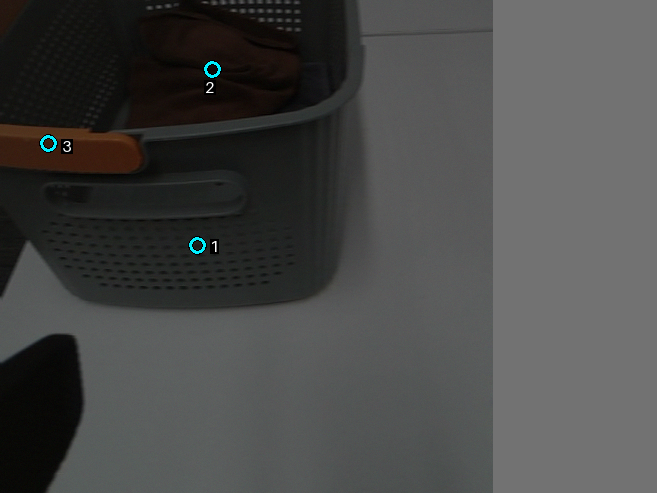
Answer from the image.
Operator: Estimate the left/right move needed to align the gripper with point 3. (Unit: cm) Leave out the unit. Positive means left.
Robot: +11.3
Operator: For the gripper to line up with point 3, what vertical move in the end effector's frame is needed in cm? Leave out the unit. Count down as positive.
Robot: -2.3
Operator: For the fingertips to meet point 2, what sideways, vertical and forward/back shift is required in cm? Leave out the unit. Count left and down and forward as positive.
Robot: +6.8, -3.9, +41.6
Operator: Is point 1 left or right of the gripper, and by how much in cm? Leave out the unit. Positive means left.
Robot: +5.5
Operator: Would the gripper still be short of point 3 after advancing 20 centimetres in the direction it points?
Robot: No.
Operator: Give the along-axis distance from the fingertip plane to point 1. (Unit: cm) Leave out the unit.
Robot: 20.3
